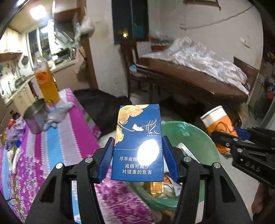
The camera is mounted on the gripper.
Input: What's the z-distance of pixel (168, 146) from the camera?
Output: 0.097m
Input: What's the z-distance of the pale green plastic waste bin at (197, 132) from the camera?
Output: 0.283m
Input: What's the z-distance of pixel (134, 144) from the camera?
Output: 0.112m
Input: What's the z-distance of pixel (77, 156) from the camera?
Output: 0.230m
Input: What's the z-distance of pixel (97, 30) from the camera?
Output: 0.935m
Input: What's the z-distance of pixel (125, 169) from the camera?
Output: 0.098m
